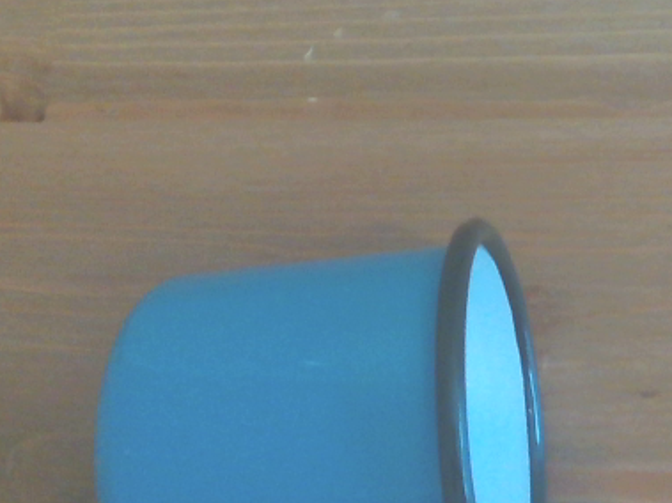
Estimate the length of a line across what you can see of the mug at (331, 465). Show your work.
Actual size ≈ 10.5 cm
Edge pixels: (100, 502), (543, 432)
Size in the image = √((543 − 100)² + (502 − 432)²) = 448 px
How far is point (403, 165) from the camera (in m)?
0.299
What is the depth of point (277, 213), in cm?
30.3
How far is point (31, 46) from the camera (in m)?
0.333
